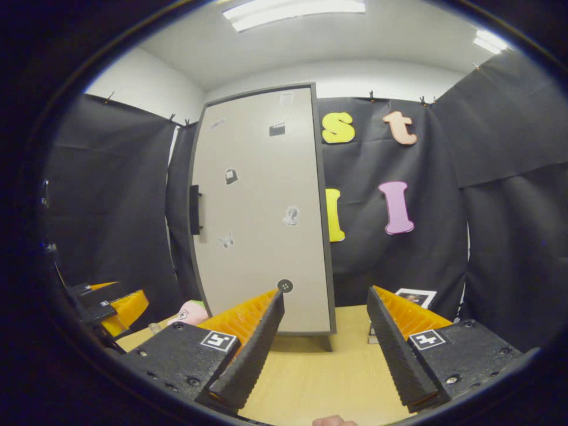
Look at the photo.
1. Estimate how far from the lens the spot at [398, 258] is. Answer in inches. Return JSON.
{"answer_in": 33.5}
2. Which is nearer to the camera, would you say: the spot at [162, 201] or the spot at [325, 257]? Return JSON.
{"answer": "spot at [325, 257]"}
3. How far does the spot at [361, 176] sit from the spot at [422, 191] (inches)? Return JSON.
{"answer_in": 14.4}
